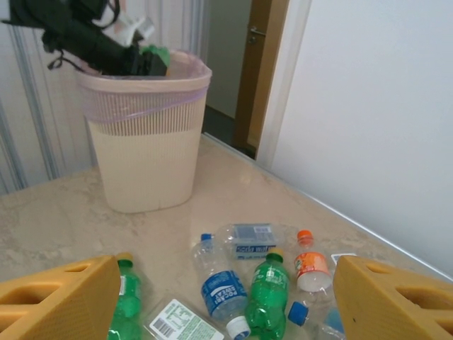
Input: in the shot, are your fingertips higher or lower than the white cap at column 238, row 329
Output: higher
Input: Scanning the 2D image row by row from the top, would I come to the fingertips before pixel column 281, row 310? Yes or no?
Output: yes
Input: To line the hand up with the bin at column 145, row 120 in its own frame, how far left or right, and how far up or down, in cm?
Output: left by 14.4 centimeters and down by 7.0 centimeters
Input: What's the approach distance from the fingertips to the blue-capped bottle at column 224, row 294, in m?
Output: 0.216 meters
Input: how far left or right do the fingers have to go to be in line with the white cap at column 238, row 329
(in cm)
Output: right by 1.6 centimeters
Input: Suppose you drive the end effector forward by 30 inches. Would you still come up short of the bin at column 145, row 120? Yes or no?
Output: no
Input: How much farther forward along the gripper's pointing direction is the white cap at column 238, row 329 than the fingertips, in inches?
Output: 7.0 inches
